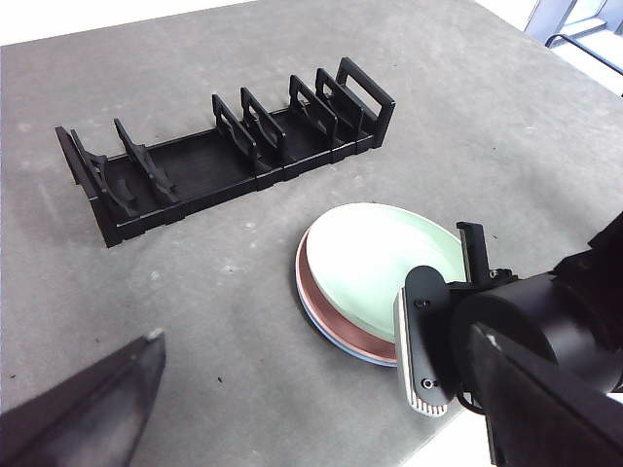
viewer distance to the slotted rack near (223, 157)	59 centimeters.
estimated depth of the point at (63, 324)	43 centimeters.
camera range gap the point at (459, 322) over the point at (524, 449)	15 centimeters.
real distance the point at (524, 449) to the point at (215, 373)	37 centimeters.
